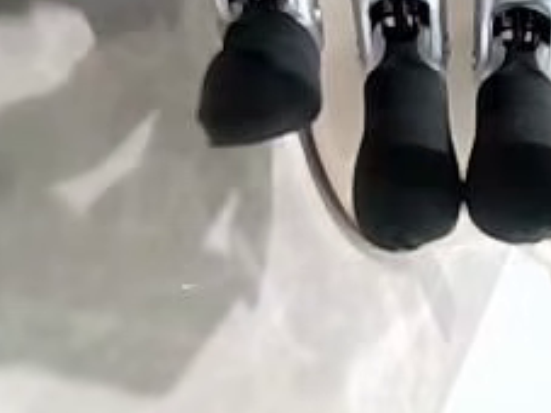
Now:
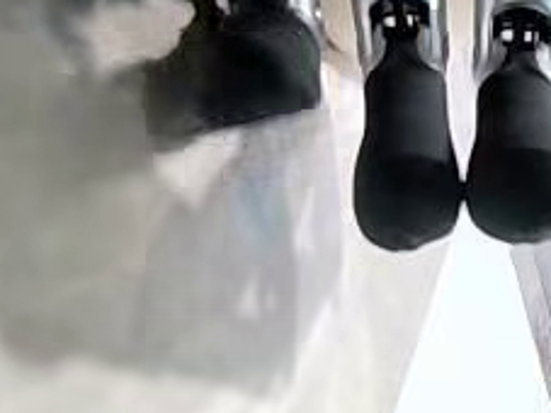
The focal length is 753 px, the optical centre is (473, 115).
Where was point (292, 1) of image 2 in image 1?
on the gripper
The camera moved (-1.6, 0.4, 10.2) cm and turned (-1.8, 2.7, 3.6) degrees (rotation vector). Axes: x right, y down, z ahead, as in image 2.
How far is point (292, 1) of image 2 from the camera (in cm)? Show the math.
Same point in image 1: it moves with the camera, so can't triangulate
Depth ≈ 12.7 cm
